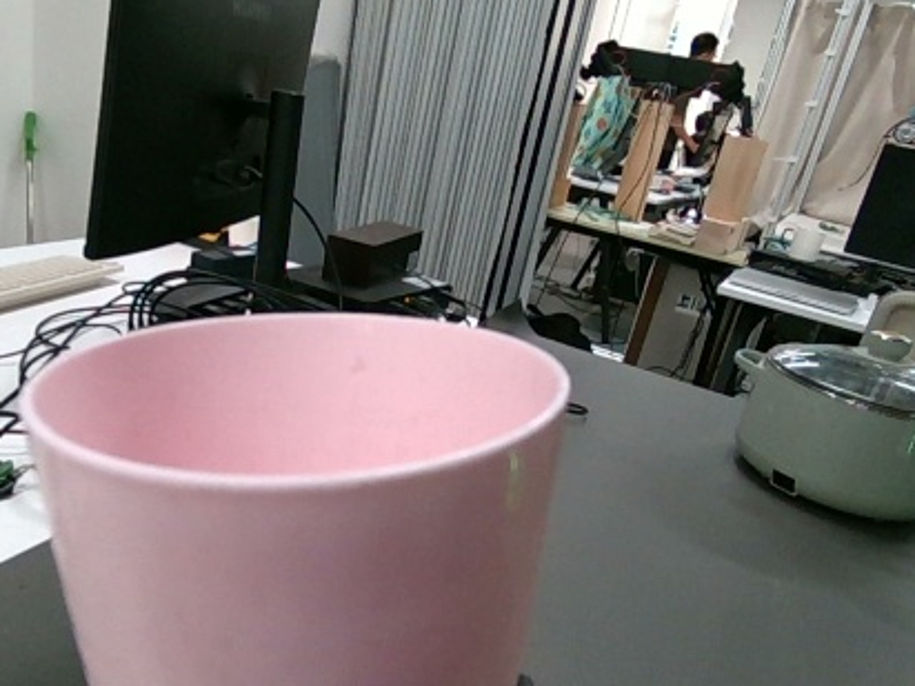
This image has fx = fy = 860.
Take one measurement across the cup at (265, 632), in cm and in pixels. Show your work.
Actual size ≈ 5.6 cm
Edge pixels: (74, 632), (525, 632)
Size in the image = 525 − 74 = 451 px
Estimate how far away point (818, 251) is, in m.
2.513
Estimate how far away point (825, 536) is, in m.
0.907
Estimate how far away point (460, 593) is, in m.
0.095
